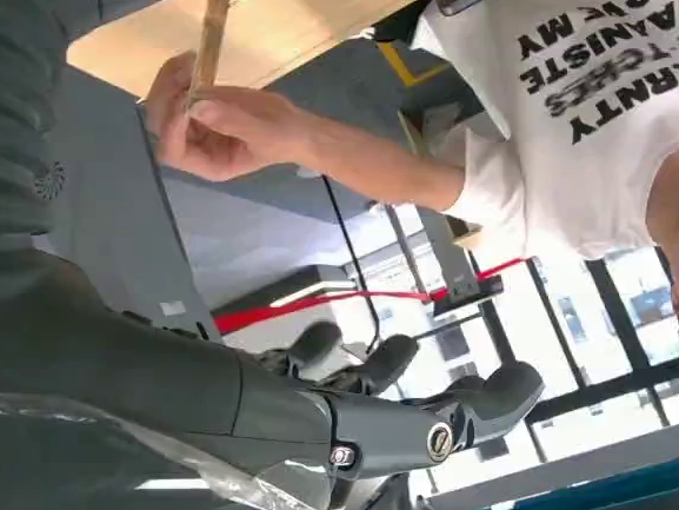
Operator: From this vantage point, how far off is pixel (261, 63), in feet?
Robot: The depth is 1.9 ft.
Operator: From this vantage point, how far off is pixel (220, 237), in feet?
Robot: The depth is 11.1 ft.
Operator: From this vantage point, how far off is pixel (458, 287), in feet?
Robot: The depth is 10.4 ft.
Operator: From this vantage point, how far off is pixel (128, 172), in feet?
Robot: The depth is 3.9 ft.
Operator: From this vantage point, how far off is pixel (115, 298), in feet?
Robot: The depth is 3.4 ft.
Operator: From this vantage point, how far off is pixel (468, 293), in feet?
Robot: The depth is 10.3 ft.
